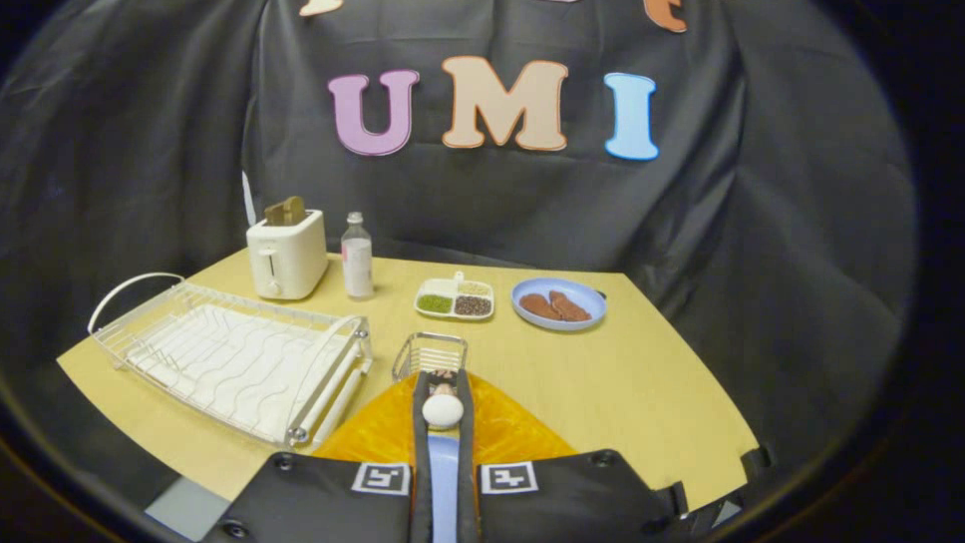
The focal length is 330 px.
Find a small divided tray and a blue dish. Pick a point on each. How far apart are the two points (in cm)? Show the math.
Small divided tray: pixel (456, 298), depth ~ 66.4 cm
Blue dish: pixel (558, 303), depth ~ 63.2 cm
Gap in the image plane ~ 21.0 cm
Depth gap = 66.4 - 63.2 = 3.2 cm
Total distance = sqrt(gap in the image plane**2 + depth gap**2) = sqrt(21.0**2 + 3.2**2) = 21.2 cm
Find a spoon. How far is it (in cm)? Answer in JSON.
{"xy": [444, 411], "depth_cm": 10.4}
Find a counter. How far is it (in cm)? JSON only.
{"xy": [650, 375], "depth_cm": 42.1}
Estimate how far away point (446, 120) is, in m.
0.87
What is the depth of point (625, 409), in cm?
36.0
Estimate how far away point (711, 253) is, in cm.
79.6
